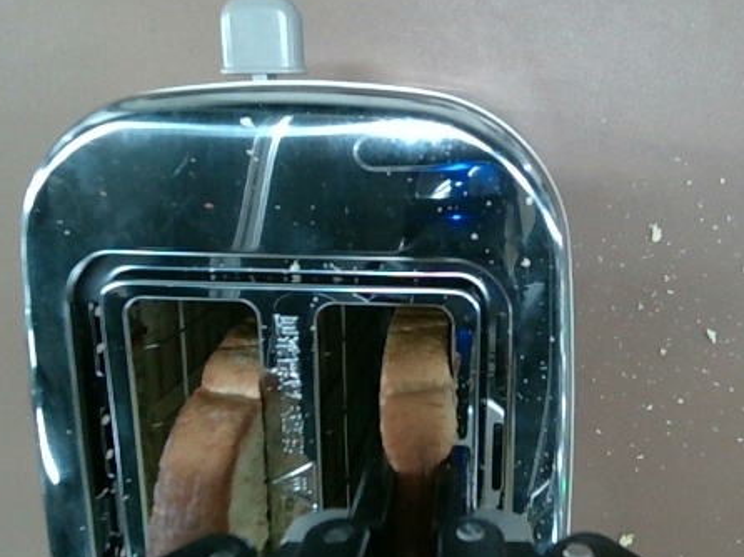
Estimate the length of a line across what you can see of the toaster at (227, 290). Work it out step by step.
Physical span ≈ 14.6 cm
Endpoints: (25, 316), (567, 248)
Span in pixels = √((567 − 25)² + (316 − 248)²) = 546 px
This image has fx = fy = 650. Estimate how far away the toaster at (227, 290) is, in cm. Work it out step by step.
Depth = focal length × physical span / span in pixels = 650 × 14.6 / 546 = 17.4 cm
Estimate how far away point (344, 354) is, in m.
0.181
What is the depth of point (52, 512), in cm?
18.3
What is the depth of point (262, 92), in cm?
16.2
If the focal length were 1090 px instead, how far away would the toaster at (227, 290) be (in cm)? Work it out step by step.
Depth = focal length × physical span / span in pixels = 1090 × 14.6 / 546 = 29.1 cm
